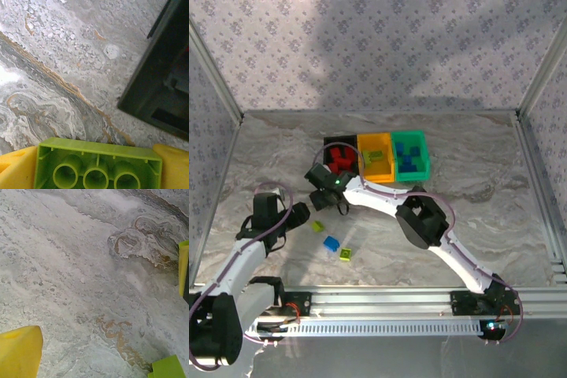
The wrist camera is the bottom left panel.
What move in the plane perpendicular to the gripper's axis makes the tool tip face the small yellow-green brick @ (168, 371) head-on? Report lengths in cm. Round it. Answer in JSON. Positive means right and up. Answer: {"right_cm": 4, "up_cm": -6}
How far should the end effector advance along its axis to be level with the small yellow-green brick @ (168, 371)? Report lengths in cm. Round it. Answer in JSON. Answer: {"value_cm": 2}
